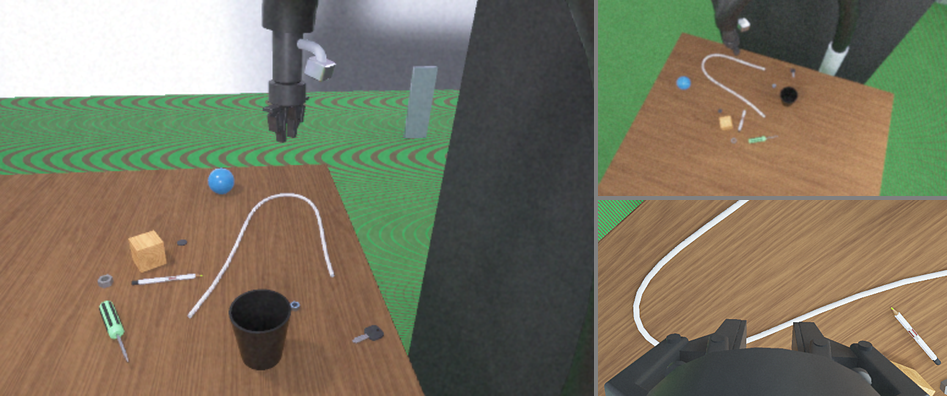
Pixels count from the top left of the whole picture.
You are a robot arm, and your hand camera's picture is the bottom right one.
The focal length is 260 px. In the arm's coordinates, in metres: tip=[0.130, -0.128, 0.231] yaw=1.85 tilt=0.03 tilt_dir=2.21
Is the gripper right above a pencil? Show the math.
Pencil: pixel (916, 337)
Where the gripper would land: (766, 257)
Gap right in the image: about 0.194 m
Gap up in the image: about -0.096 m
Image right, in the arm's axes = (cos(yaw), sin(yaw)) = (cos(1.85), sin(1.85)) = (-0.276, 0.961)
Image up, in the arm's axes = (-sin(yaw), cos(yaw)) = (-0.961, -0.276)
Move = gap right * image right + gap up * image up = 0.194 * (-0.276, 0.961) + (-0.096) * (-0.961, -0.276) = (0.039, 0.213) m
New position = tip + move = (0.130, -0.128) + (0.039, 0.213) = (0.169, 0.085) m
Distance to move = sqrt(0.039^2 + 0.213^2) = 0.217 m
Lined up (within 0.02 m)? 0.217 >= 0.02, so no
